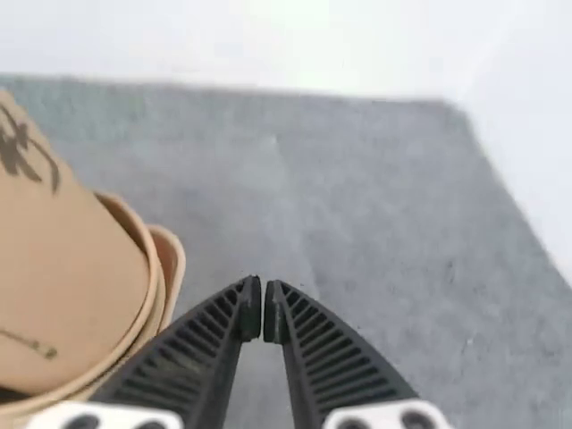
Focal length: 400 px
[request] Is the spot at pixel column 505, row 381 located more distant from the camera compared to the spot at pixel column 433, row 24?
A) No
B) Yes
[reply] A
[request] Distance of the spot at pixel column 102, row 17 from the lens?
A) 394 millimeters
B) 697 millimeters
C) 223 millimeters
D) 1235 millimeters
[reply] A
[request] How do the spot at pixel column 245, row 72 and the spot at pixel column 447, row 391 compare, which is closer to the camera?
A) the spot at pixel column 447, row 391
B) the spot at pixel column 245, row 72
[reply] A
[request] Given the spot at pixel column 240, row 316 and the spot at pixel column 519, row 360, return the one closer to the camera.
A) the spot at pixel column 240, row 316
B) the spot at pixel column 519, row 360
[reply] A
